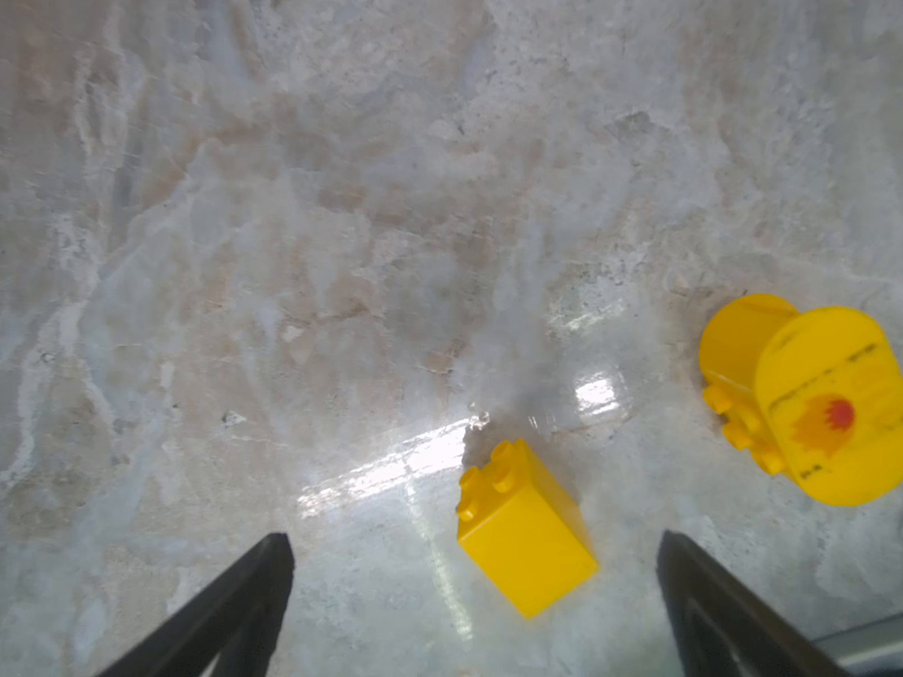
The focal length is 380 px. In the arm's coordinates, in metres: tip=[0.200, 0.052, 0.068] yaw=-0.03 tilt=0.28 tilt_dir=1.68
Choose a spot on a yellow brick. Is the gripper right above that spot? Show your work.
Yellow brick: at (525, 533)
Where the gripper would land: (479, 444)
Offset right in the picture ≈ 0.015 m
Offset up in the picture ≈ -0.016 m
Picture right, in the arm's axes = (cos(yaw), sin(yaw)) = (cos(-0.03), sin(-0.03)) = (1.000, -0.030)
Picture up, in the arm's axes = (-sin(yaw), cos(yaw)) = (0.030, 1.000)
Move = offset right · picture right + offset up · picture up = 0.015 · (1.000, -0.030) + (-0.016) · (0.030, 1.000) = (0.015, -0.016) m
New position = tip + move = (0.200, 0.052) + (0.015, -0.016) = (0.215, 0.036) m
Length of the move = √(0.015² + (-0.016)²) = 0.022 m
Lined up (within 0.02 m)? 0.022 ≥ 0.02, so no
